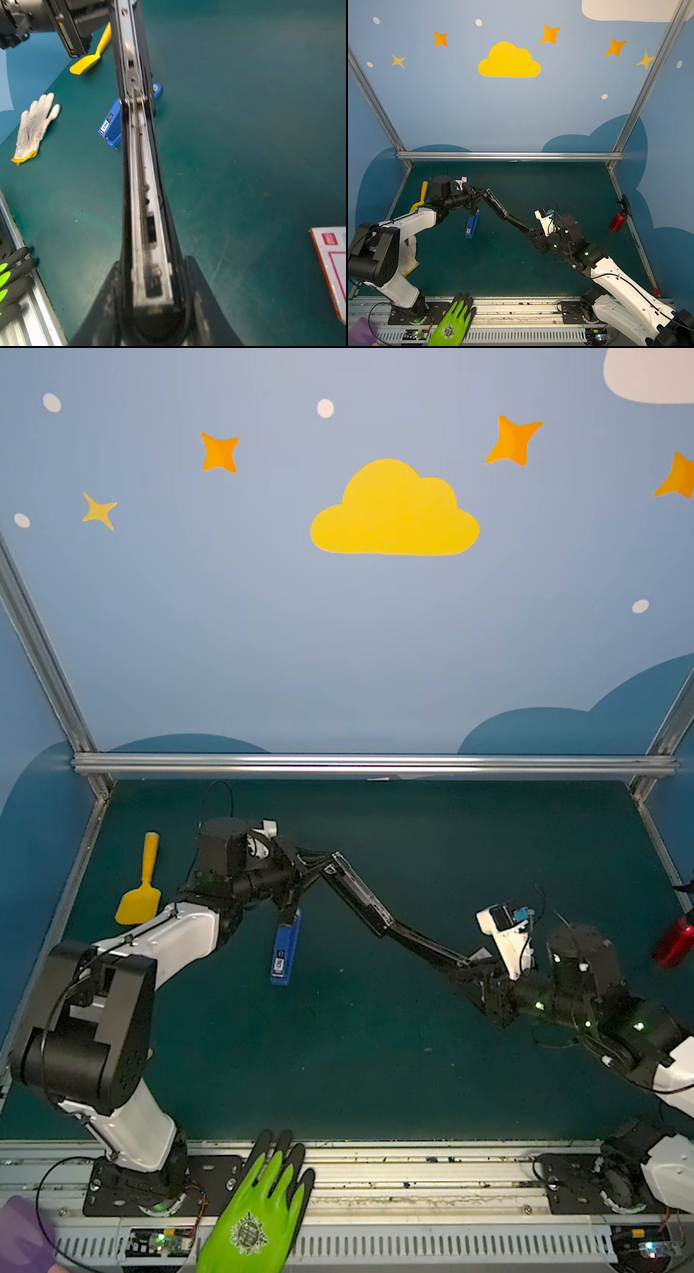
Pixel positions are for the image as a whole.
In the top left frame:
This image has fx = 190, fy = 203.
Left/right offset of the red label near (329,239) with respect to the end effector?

right 17.2 cm

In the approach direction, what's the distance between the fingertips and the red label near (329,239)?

6.8 cm

